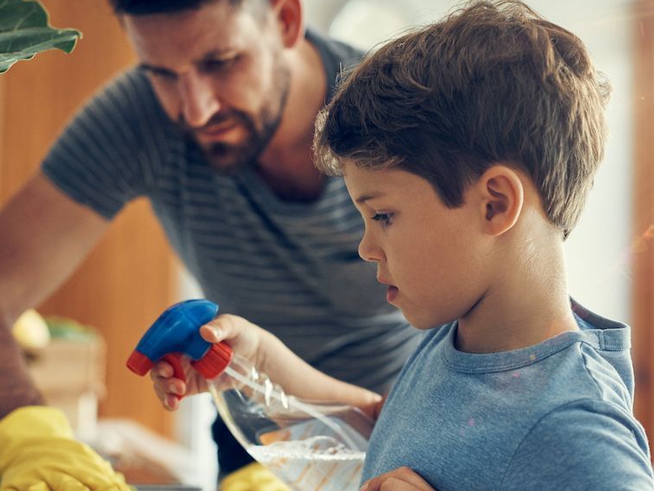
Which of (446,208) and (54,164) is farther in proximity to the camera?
(54,164)

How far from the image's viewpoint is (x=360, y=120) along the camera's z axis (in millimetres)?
819

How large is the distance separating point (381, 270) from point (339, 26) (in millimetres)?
3264

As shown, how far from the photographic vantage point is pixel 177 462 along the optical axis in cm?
199

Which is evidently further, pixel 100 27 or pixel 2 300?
pixel 100 27

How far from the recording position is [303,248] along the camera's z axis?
1419 mm

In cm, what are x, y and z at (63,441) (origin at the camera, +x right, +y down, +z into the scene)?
(-26, 19, 94)

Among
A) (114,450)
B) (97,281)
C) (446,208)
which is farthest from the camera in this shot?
(97,281)

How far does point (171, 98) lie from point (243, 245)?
0.25 meters

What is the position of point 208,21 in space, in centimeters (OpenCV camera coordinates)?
(-15, -29, 127)

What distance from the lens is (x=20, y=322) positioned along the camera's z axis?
2.43 metres

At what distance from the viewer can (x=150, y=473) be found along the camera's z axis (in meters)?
1.40

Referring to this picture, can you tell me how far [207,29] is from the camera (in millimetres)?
1265

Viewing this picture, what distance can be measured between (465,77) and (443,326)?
27cm

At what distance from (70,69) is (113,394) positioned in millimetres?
1109

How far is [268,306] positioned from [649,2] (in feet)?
9.37

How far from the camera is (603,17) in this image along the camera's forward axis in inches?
145

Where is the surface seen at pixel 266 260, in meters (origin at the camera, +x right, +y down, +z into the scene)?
(-0.09, 0.02, 1.45)

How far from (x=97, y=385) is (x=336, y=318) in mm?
1587

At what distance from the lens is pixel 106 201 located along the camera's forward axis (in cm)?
142

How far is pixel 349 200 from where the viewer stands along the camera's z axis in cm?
139

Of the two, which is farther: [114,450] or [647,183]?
[647,183]

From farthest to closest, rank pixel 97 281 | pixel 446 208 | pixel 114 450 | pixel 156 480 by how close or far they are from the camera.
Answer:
pixel 97 281
pixel 114 450
pixel 156 480
pixel 446 208
